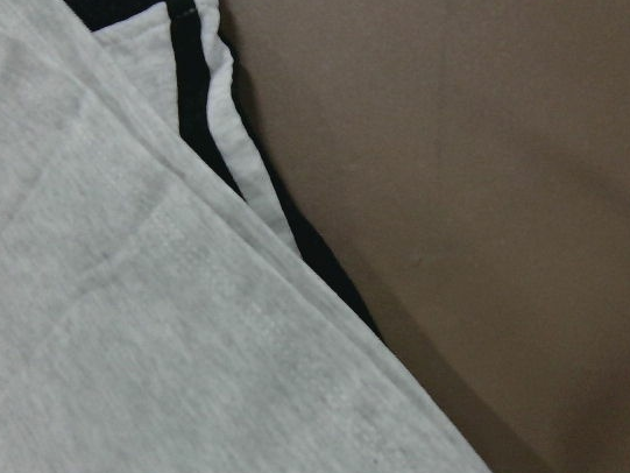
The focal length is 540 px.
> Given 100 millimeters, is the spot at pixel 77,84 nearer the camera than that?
No
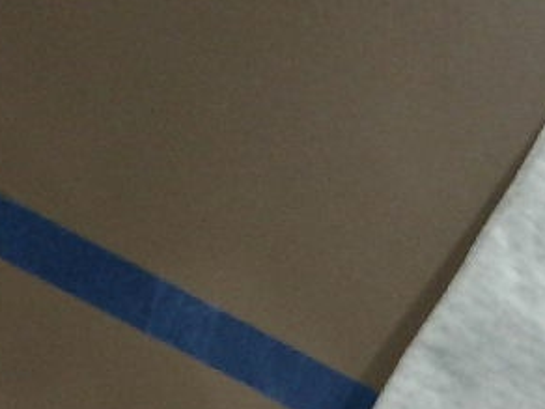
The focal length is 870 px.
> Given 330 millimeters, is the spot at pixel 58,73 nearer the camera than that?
Yes
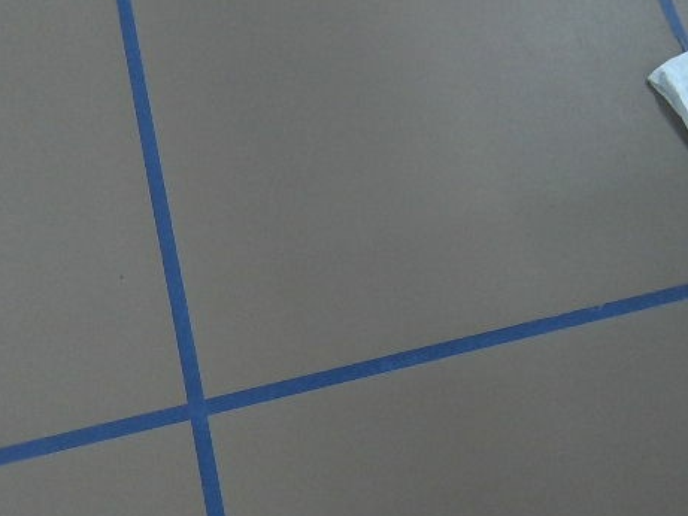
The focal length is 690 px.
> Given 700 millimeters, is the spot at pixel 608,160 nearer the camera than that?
Yes
